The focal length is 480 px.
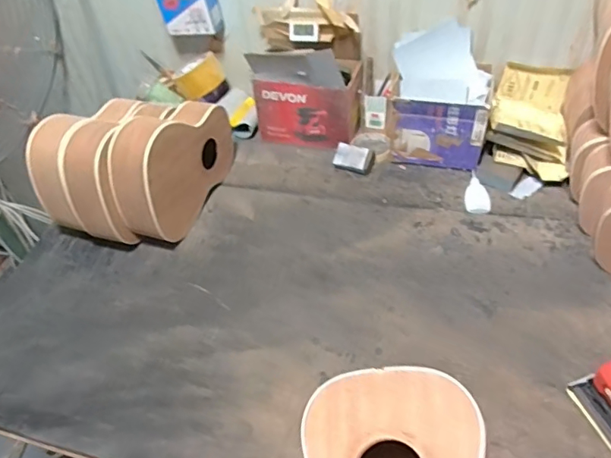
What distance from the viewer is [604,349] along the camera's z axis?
65.2 cm

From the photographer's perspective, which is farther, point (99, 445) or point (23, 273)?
point (23, 273)

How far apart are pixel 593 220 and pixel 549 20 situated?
35.4 cm

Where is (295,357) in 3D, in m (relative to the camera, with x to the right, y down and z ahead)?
(-0.014, 0.185, 0.697)

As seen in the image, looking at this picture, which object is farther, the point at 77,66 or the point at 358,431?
the point at 77,66

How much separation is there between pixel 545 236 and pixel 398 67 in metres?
0.396

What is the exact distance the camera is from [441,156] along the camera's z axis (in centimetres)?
90.0

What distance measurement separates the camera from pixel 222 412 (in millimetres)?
644

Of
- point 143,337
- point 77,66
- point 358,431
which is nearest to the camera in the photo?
point 358,431

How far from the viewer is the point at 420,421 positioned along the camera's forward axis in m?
0.395

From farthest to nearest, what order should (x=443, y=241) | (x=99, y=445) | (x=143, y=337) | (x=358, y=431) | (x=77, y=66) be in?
(x=77, y=66) > (x=443, y=241) > (x=143, y=337) > (x=99, y=445) > (x=358, y=431)

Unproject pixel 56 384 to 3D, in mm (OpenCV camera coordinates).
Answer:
(-354, 221, 688)

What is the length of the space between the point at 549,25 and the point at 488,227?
0.359 metres

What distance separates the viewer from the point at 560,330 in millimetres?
674

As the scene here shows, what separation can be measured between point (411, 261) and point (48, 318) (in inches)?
23.31

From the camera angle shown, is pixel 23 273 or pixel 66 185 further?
pixel 23 273

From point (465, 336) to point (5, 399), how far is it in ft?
2.133

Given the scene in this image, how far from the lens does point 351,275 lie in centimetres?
77.6

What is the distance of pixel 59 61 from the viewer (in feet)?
3.831

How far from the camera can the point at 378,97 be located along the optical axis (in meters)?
0.945

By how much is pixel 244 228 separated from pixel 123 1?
586 mm

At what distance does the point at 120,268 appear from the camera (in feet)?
2.736

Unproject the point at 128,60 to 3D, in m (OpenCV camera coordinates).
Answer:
(-0.411, -0.393, 1.124)
